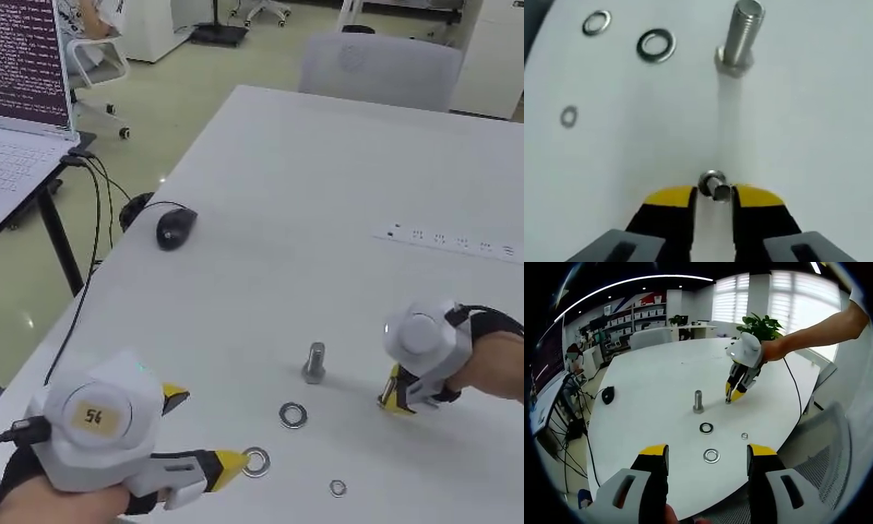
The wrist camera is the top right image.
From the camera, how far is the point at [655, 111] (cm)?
Somewhere near 15.5 centimeters.

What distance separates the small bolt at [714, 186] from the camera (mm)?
Approximately 137 millimeters.

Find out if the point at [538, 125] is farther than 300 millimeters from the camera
nope

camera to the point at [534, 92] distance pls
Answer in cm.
I'd estimate 15.7 centimeters.

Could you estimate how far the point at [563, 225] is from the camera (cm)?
I'd say 13.6 centimeters.

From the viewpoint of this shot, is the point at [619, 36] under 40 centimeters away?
yep

